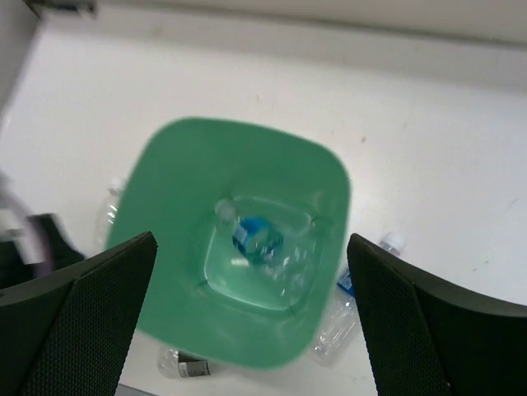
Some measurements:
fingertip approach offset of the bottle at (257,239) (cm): 20
